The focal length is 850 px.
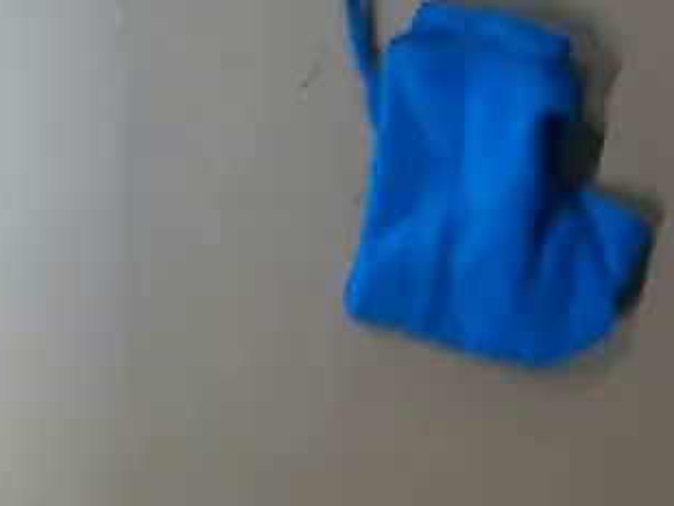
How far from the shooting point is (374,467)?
427 mm

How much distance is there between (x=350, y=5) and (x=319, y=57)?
26 millimetres

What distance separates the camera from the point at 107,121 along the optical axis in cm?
37.5

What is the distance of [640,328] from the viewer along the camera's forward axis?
1.281ft

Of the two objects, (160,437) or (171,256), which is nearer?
(171,256)

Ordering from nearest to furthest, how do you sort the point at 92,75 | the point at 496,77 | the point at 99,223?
the point at 496,77, the point at 92,75, the point at 99,223

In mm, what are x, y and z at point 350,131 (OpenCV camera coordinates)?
(6, -53, 369)

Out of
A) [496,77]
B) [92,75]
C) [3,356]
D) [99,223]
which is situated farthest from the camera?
[3,356]

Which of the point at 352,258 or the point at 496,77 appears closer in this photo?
the point at 496,77

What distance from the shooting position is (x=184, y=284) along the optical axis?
0.40m

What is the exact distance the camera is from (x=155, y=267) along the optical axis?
0.40 meters

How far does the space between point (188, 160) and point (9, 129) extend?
0.08m

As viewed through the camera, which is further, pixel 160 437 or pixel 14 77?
pixel 160 437

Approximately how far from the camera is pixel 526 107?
1.067ft

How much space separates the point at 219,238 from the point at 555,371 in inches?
6.72

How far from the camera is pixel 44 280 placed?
404 millimetres

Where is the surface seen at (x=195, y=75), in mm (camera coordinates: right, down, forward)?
(-61, -77, 365)

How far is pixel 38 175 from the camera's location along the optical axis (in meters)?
0.39

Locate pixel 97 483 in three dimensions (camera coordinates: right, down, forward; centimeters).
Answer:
(-12.3, 11.9, 44.2)

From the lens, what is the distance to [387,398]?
0.41 m

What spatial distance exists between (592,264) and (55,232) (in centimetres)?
24.3

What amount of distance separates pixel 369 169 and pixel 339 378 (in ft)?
0.35

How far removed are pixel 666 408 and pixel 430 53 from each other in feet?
0.69
